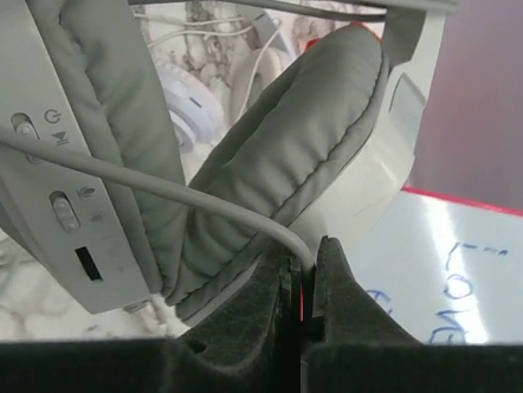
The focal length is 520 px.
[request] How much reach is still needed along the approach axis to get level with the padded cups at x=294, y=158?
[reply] 1.7 cm.
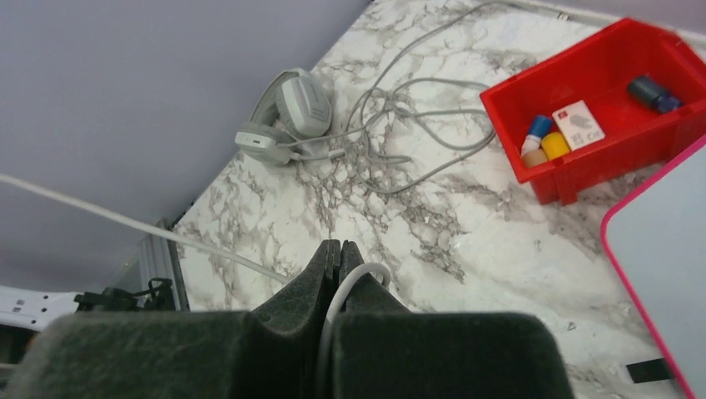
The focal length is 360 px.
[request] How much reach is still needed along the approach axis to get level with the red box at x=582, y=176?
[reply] 14.5 cm.
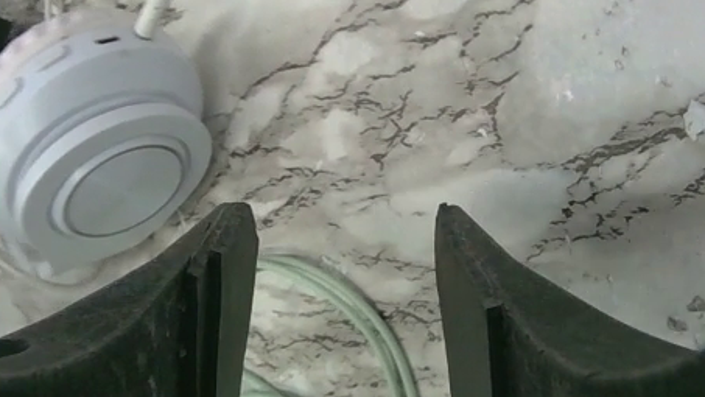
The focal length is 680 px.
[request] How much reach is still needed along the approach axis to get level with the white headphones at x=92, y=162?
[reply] 4.7 cm.
